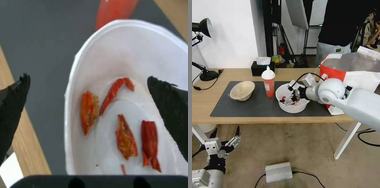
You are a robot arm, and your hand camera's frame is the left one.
The estimated width of the red scraps @ (x=120, y=116) is 27 millimeters.
From the lens, the red scraps @ (x=120, y=116) is about 260 millimeters away.
